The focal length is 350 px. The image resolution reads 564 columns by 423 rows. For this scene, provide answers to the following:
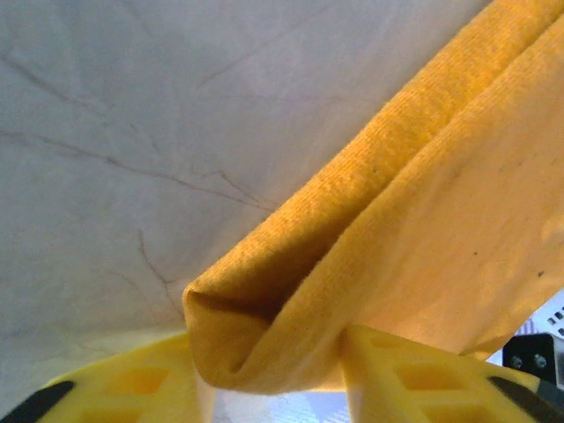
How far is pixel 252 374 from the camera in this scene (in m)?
0.078

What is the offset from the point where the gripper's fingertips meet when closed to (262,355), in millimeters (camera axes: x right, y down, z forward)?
(-4, -3, -15)

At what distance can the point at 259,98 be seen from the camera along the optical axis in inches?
2.08

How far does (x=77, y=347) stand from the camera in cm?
7.0

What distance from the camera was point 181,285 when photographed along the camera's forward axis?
2.87 inches

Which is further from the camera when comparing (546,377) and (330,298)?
(546,377)

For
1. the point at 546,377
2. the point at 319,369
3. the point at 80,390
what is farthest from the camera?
the point at 546,377

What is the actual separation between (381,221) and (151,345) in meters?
0.057

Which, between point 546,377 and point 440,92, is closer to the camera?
point 440,92

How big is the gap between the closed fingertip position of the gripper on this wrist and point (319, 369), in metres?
0.014

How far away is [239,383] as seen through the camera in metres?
0.078

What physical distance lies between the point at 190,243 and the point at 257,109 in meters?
0.028

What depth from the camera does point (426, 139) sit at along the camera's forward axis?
0.072 metres

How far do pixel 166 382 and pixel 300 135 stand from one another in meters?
0.051

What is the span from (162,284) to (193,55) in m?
0.045

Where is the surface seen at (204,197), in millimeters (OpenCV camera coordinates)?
(-13, -3, 60)

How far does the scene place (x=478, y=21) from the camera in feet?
0.215

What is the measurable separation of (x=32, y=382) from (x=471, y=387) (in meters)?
0.085

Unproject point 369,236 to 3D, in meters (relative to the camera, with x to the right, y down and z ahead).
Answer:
(0.020, 0.005, 0.076)

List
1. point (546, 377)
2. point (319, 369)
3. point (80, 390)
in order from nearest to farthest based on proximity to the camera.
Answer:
point (80, 390) → point (319, 369) → point (546, 377)

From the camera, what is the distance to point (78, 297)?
61mm

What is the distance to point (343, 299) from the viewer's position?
3.19 inches

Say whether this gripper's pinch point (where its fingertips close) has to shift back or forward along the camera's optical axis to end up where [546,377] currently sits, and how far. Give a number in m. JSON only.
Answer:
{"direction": "forward", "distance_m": 0.145}

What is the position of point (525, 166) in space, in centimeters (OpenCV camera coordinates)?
(7.5, -1.4, 10.3)

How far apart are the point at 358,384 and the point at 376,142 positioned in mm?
53

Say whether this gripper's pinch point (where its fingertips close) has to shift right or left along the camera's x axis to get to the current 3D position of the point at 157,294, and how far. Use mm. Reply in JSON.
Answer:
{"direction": "left", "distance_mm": 25}
